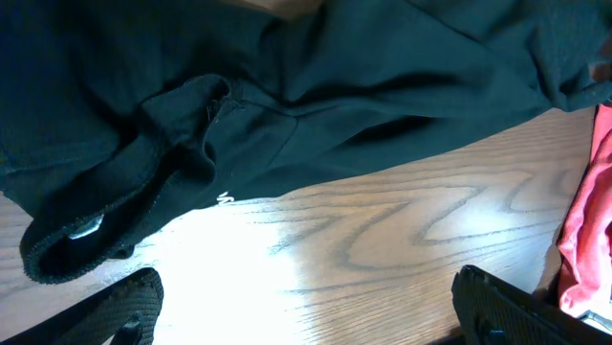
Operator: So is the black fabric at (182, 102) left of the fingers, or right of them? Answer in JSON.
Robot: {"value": "left"}
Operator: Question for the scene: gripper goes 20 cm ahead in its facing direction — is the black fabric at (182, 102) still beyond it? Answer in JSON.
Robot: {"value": false}
